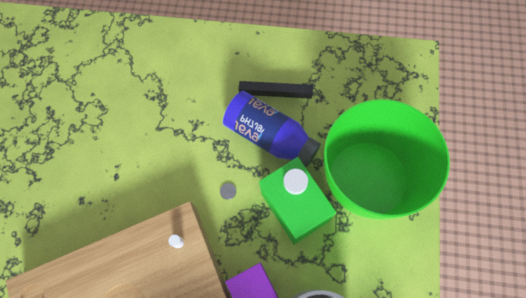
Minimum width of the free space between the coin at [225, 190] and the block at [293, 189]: 2.8 centimeters
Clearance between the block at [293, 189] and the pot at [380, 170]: 0.9 centimeters
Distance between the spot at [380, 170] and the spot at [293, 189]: 12.4 centimeters
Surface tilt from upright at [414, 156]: 12 deg
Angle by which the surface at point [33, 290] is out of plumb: 90 deg
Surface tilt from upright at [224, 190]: 90 deg
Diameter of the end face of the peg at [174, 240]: 1.1 centimeters
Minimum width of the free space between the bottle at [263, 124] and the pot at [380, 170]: 1.2 centimeters
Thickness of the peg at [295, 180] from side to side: 2.2 centimeters
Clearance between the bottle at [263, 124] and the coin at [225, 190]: 5.1 centimeters
